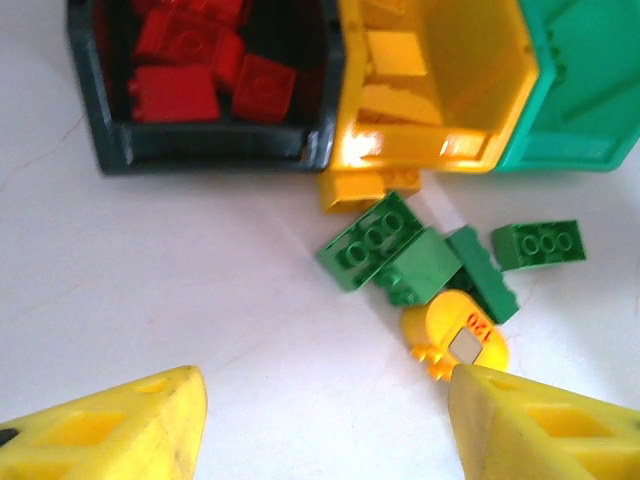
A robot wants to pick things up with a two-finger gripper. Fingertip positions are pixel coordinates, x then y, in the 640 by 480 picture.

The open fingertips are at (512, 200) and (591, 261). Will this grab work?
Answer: No

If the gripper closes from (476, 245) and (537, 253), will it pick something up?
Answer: No

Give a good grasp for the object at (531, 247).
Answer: [[522, 213], [538, 283]]

